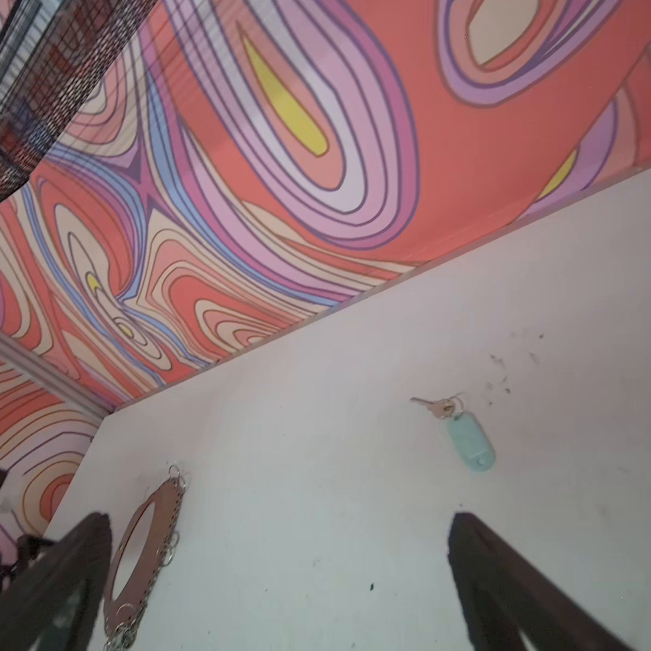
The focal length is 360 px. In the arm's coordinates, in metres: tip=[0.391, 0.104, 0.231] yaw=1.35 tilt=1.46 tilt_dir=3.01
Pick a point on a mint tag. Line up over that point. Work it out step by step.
Mint tag: pixel (471, 445)
Going straight down, the gripper lands: below the image
Offset right in the image ≈ 0.037 m
Offset up in the image ≈ 0.137 m
Image right, in the arm's axes = (cos(yaw), sin(yaw)) = (cos(1.35), sin(1.35)) = (0.219, 0.976)
Image up, in the arm's axes = (-sin(yaw), cos(yaw)) = (-0.976, 0.219)
Move = offset right * image right + offset up * image up = 0.037 * (0.219, 0.976) + 0.137 * (-0.976, 0.219) = (-0.126, 0.066) m
Target = tip + move = (0.391, 0.104) + (-0.126, 0.066) = (0.265, 0.170) m
Distance to move = sqrt((-0.126)^2 + 0.066^2) = 0.142 m
Lined up already (within 0.02 m)? 0.142 >= 0.02, so no
